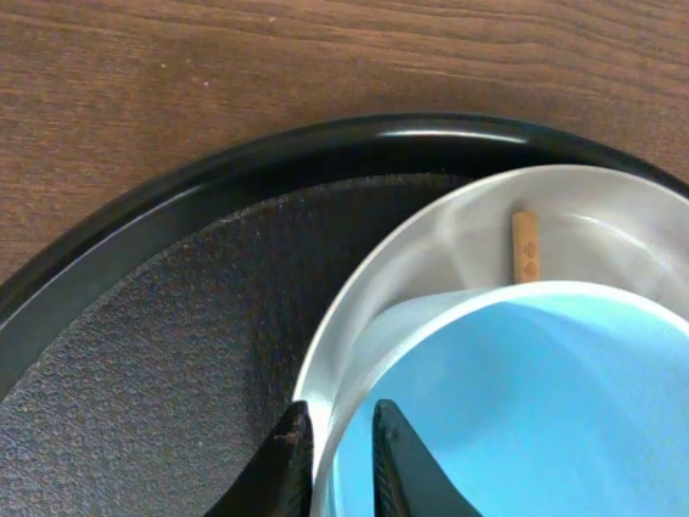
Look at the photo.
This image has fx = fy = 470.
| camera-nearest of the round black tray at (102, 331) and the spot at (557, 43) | The round black tray at (102, 331) |
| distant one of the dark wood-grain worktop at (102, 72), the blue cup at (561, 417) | The dark wood-grain worktop |
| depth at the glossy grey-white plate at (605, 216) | 17 cm |
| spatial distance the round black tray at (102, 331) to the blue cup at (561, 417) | 13 cm |
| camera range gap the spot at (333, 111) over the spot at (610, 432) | 6 cm |
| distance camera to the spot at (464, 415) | 14 cm |
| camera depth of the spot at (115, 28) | 15 cm |
